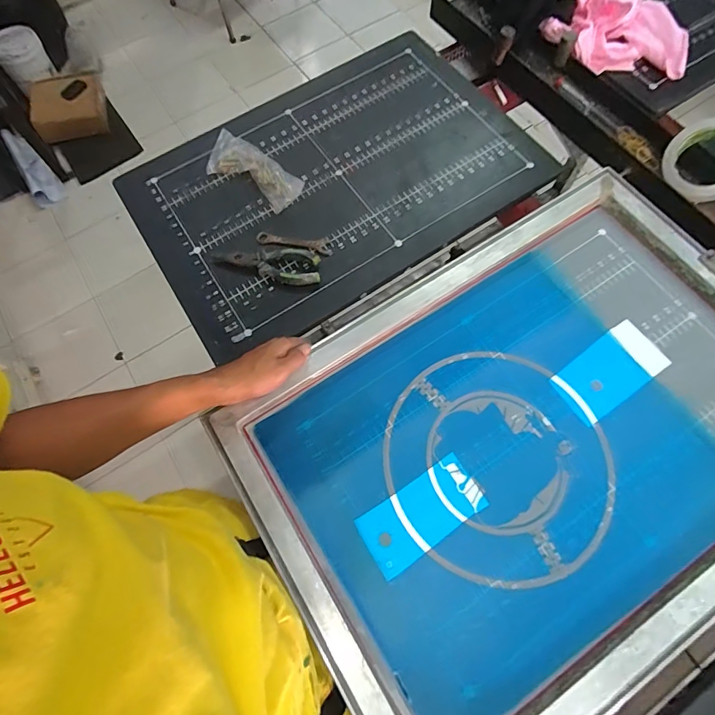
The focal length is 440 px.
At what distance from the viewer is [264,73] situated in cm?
217.6

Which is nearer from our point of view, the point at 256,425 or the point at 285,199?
the point at 256,425

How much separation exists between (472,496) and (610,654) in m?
0.187

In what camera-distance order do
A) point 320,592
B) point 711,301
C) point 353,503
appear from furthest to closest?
1. point 711,301
2. point 353,503
3. point 320,592

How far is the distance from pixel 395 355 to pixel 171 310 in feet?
4.295

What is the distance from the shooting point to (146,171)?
697 millimetres

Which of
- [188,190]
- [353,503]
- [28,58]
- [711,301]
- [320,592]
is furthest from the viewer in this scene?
[28,58]

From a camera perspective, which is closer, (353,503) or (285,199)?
(353,503)

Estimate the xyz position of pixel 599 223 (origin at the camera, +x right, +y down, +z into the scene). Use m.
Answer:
(0.354, -0.196, 0.641)

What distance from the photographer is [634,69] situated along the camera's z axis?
75.3 cm

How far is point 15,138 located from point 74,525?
248.7 cm

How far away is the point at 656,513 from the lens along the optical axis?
512 millimetres

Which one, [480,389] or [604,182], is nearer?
[480,389]

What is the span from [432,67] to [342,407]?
646mm

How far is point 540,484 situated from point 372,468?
0.196 m

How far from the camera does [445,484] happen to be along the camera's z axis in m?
0.528

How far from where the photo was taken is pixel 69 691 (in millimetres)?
195

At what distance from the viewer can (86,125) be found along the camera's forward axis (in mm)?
2051

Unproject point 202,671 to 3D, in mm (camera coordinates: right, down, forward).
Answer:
(-87, 176, 256)

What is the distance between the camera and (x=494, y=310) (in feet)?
1.944

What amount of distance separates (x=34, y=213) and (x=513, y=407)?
88.48 inches

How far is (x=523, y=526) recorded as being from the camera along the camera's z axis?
511 millimetres

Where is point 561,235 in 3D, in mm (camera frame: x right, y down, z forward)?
(295, -177, 632)
